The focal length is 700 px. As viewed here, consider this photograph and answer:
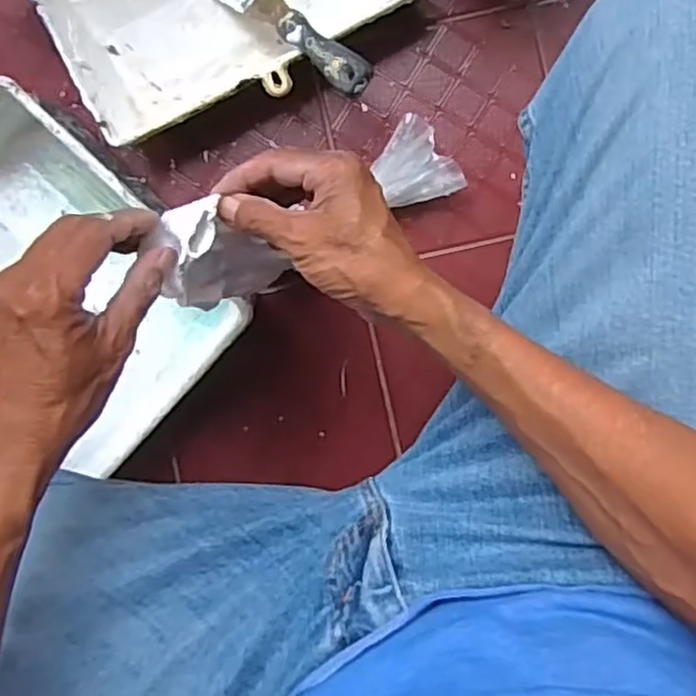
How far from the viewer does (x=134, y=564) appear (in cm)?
42.1

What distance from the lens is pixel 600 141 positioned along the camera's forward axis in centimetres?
34.6

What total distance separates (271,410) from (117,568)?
264 mm

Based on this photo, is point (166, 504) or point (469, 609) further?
point (166, 504)

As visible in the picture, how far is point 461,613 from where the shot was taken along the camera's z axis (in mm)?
337

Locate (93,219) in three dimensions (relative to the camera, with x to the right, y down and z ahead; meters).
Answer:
(-0.124, -0.065, 0.346)

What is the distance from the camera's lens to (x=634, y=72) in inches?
13.04

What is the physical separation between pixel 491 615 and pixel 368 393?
13.11 inches

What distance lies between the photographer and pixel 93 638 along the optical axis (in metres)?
0.413

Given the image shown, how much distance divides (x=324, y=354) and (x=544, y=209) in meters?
0.314

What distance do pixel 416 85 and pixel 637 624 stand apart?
0.445m

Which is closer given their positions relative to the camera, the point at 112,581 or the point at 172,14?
the point at 112,581

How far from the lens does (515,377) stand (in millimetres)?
329

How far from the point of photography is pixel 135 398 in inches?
25.26

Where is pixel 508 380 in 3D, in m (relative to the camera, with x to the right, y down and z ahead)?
(0.076, 0.013, 0.332)

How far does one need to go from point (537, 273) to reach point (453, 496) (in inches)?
5.12

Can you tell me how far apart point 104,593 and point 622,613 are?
0.866 feet

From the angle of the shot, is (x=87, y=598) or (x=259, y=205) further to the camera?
(x=87, y=598)

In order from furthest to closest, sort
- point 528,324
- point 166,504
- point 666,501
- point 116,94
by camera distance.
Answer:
point 116,94 > point 166,504 > point 528,324 > point 666,501

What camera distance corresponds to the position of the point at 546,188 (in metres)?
0.378

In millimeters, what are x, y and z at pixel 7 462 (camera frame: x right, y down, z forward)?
(-148, 46, 332)

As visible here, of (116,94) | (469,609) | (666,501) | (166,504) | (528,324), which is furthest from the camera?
(116,94)

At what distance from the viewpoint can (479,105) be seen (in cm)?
59.0
